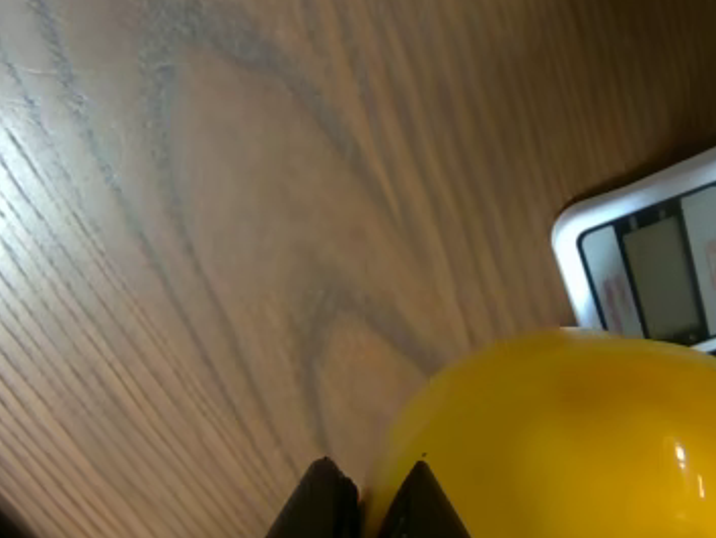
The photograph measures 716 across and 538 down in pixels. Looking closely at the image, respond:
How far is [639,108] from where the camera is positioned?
23.2 centimetres

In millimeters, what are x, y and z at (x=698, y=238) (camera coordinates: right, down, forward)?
(123, -11, 235)

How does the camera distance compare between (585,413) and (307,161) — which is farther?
(307,161)

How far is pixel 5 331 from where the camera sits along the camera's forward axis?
24.1 centimetres

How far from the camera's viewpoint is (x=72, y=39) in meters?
0.20

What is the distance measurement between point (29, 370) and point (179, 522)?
0.309 ft

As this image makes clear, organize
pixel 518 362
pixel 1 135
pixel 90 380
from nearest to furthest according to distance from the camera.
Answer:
pixel 518 362 → pixel 1 135 → pixel 90 380

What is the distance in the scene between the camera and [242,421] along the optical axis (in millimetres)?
269

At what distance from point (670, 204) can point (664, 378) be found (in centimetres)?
14.5

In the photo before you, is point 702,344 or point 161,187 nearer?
point 161,187

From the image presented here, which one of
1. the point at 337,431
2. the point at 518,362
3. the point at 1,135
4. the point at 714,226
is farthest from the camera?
the point at 337,431

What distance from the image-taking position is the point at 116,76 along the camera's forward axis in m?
0.21

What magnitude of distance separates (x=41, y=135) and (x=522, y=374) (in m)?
0.18

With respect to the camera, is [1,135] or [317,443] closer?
[1,135]

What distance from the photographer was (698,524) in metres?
0.10

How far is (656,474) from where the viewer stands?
104 mm

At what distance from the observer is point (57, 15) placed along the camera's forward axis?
7.78 inches

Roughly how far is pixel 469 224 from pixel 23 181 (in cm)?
15.4

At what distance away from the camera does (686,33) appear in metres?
0.22

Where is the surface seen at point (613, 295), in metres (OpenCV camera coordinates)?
(0.096, 0.010, 0.246)

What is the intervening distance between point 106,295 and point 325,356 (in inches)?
3.33

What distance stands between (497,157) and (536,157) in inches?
0.57

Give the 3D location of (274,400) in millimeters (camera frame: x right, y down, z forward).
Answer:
(-33, 53, 266)
